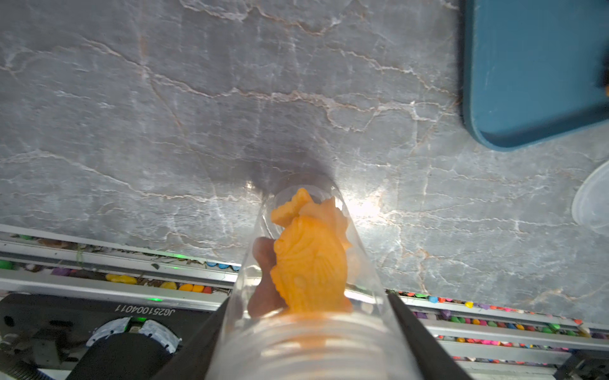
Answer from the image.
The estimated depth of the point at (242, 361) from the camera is 6.7 cm.
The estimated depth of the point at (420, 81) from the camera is 13.5 cm.
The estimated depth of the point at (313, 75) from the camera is 12.8 cm.
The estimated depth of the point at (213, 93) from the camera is 12.7 cm.
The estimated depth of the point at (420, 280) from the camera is 19.9 cm.
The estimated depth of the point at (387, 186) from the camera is 16.0 cm.
